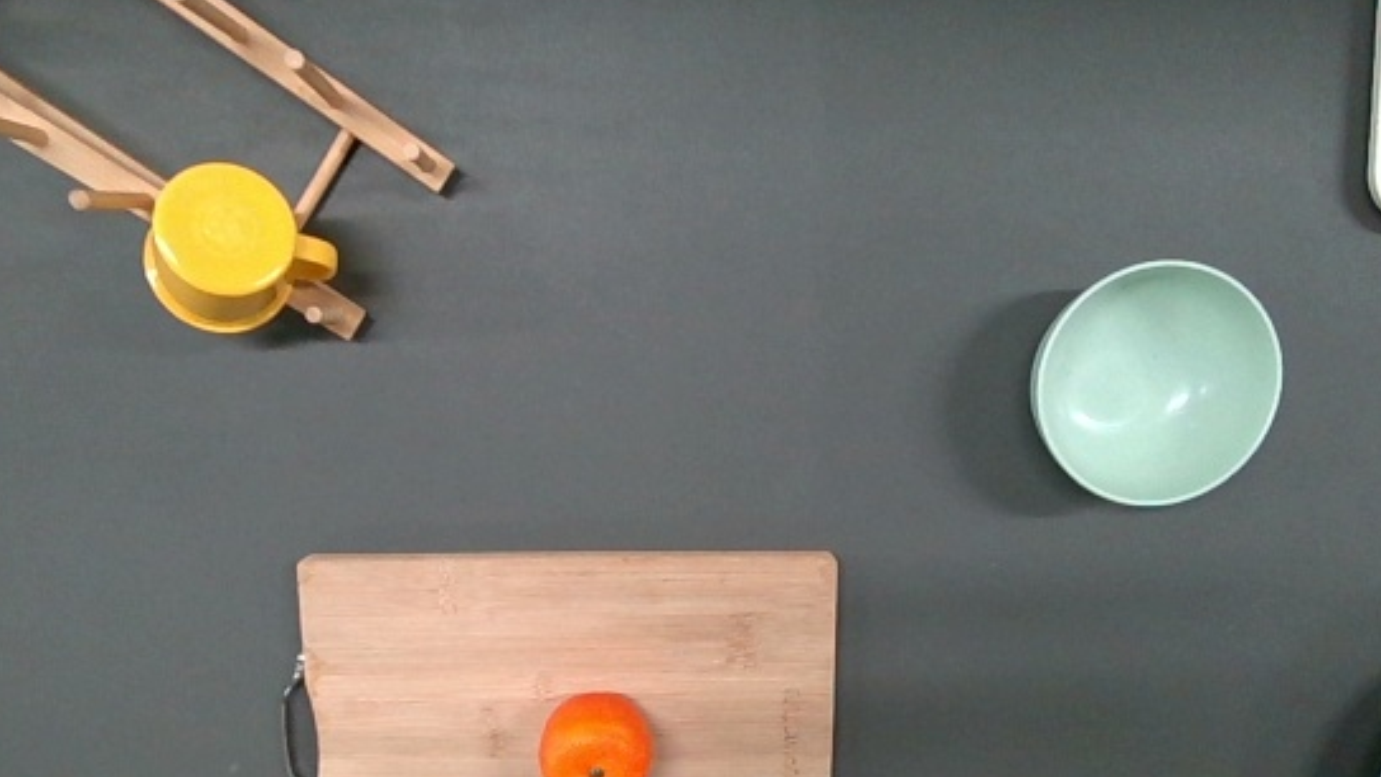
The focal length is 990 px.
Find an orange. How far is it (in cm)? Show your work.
Location: (597, 750)
Edges: (539, 751), (653, 751)
Size in pixels = 653 - 539 = 114 px
True size ≈ 6.7 cm
Distance from the camera = focal length × true size / size in pixels = 990 × 6.7 / 114 = 58.2 cm
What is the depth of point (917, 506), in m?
0.604
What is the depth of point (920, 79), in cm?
56.1
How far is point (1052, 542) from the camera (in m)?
0.608
